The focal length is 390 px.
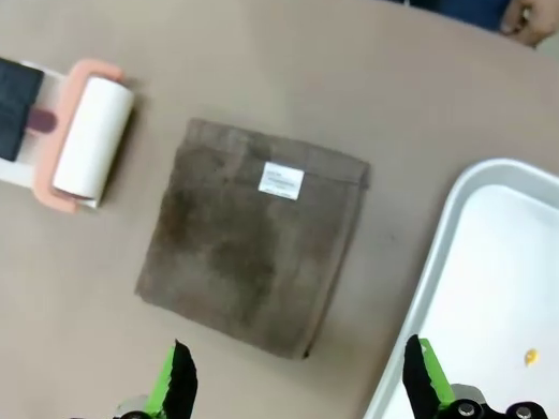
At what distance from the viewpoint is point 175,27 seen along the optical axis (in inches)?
15.01

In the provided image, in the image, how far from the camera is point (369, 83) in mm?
302

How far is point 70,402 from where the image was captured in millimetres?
381

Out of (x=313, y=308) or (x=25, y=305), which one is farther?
(x=25, y=305)

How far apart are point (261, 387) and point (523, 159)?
278 millimetres

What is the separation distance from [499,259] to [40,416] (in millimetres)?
558

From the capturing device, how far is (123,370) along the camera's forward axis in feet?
1.17

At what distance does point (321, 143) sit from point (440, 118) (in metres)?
0.10

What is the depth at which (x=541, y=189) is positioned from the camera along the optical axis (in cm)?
23.8

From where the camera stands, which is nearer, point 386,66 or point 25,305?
point 386,66

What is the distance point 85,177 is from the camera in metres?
0.33

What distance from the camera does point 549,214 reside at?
0.788 feet

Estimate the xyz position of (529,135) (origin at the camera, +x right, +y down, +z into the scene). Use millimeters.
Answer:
(190, -60, 253)

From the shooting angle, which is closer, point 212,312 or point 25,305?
point 212,312

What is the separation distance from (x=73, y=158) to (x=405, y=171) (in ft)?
0.93

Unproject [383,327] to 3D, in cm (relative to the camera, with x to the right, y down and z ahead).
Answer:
(7.8, 8.7, 27.4)

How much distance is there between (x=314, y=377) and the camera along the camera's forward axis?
289 mm

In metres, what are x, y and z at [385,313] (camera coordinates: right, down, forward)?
(0.079, 0.076, 0.275)

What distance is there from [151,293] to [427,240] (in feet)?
0.80

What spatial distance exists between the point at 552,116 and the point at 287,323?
26.7 cm

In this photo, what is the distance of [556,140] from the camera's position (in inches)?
9.64
